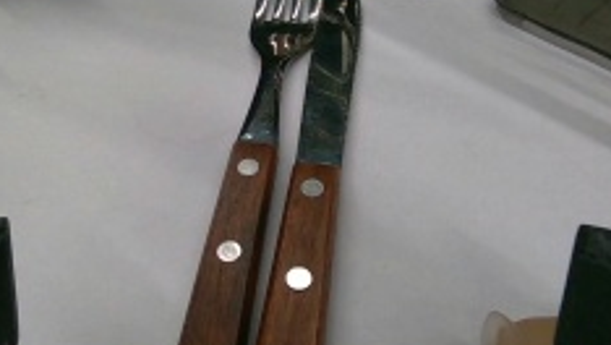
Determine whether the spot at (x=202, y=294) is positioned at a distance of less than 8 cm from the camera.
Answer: no
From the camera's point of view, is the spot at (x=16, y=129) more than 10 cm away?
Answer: yes
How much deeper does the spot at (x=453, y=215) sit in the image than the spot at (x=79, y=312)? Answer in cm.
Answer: 2.1 cm
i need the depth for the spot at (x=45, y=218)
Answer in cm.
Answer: 15.2 cm
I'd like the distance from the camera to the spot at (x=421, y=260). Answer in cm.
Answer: 14.6 cm
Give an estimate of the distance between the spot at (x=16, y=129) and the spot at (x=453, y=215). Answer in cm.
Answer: 13.5 cm
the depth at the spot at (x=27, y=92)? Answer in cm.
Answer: 18.4 cm
